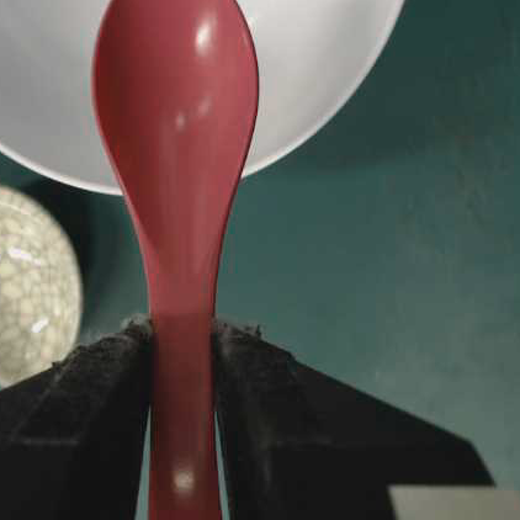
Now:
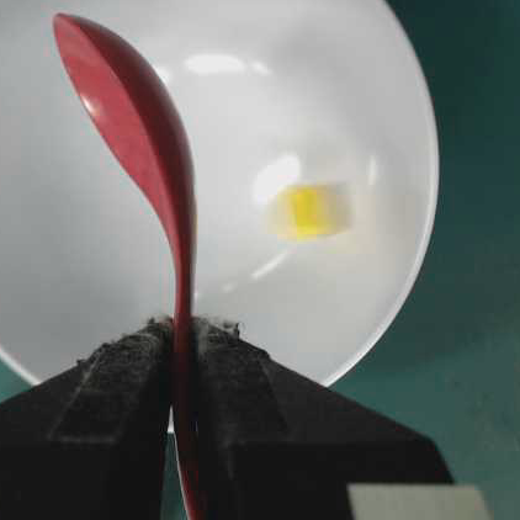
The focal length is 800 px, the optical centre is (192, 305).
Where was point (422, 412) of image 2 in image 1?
[354, 212]
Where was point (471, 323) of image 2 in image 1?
[415, 127]
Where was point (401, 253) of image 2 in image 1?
[366, 38]
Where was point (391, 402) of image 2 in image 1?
[325, 200]
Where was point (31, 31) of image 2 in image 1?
out of view
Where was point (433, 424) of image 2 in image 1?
[362, 225]
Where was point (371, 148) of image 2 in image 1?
out of view
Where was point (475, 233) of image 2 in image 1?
[434, 33]
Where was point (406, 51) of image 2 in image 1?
out of view
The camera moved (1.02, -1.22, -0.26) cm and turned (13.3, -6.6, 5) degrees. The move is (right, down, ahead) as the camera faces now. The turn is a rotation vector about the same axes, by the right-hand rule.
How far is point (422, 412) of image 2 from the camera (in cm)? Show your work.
In image 1: (354, 212)
Lens distortion: small
With the camera's turn undone = (354, 212) rotated by (-13.3, 6.6, -5) degrees = (452, 380)
Disparity in y = 380 - 412 = -32 px
Pixels from centre = 380 - 305 = 75 px
Depth = (focal length * move down - pixels from centre * move ahead) / disparity = (800 * (-1.22) - 75 * (-0.26)) / (-32) = (-976 - (-19.5)) / (-32) = -956.5 / (-32) = 29.9 cm
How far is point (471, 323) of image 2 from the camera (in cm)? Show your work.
In image 1: (415, 127)
Lens distortion: small
With the camera's turn undone = (415, 127) rotated by (-13.3, 6.6, -5) degrees = (502, 290)
Disparity in y = 290 - 323 = -33 px
Pixels from centre = 290 - 305 = -15 px
Depth = (focal length * move down - pixels from centre * move ahead) / disparity = (800 * (-1.22) - (-15) * (-0.26)) / (-33) = (-976 - 3.9) / (-33) = -979.9 / (-33) = 29.7 cm
